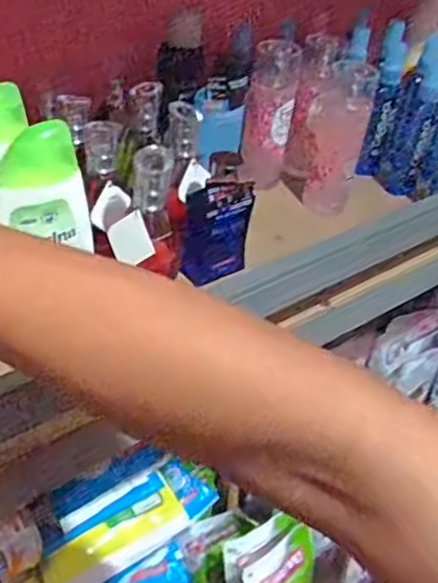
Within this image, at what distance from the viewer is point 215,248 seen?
550mm

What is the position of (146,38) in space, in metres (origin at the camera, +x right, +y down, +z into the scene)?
(-0.068, -0.236, 0.600)

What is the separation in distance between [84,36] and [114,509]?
1.442ft

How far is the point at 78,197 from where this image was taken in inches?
16.18

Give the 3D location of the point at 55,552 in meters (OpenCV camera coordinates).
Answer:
(-0.150, 0.237, 0.632)

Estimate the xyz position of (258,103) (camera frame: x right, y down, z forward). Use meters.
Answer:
(0.039, -0.186, 0.643)

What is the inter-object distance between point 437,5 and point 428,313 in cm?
42.0

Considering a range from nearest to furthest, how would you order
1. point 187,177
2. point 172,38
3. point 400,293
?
point 187,177 → point 172,38 → point 400,293

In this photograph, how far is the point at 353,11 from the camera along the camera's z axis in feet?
2.351

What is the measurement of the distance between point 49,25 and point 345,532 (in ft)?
1.653

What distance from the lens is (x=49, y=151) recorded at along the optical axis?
385 millimetres

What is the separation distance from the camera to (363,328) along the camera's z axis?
94.1cm

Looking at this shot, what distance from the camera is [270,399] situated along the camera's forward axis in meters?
0.260

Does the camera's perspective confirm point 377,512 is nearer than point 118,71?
Yes

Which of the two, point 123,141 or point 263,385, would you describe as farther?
point 123,141

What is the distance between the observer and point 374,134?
734mm

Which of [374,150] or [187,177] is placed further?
[374,150]

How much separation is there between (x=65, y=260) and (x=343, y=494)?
0.141 m

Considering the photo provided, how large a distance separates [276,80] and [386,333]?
17.70 inches

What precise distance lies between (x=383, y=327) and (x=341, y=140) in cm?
38.3

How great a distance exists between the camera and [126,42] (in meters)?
0.597

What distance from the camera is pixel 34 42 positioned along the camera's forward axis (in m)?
0.591

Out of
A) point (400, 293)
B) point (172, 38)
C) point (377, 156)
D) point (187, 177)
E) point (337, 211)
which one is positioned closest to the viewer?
point (187, 177)
